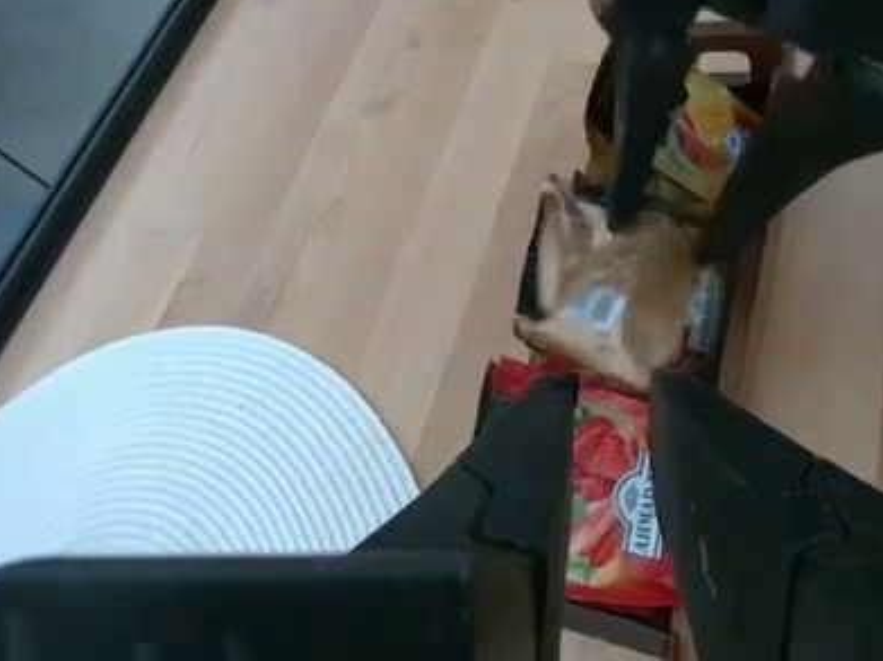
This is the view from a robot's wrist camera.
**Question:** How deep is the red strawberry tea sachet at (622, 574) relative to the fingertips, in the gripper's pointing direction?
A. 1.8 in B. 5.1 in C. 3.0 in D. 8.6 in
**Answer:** C

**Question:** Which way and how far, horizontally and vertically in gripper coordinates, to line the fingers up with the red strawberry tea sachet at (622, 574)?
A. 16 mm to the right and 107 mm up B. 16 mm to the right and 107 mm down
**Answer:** B

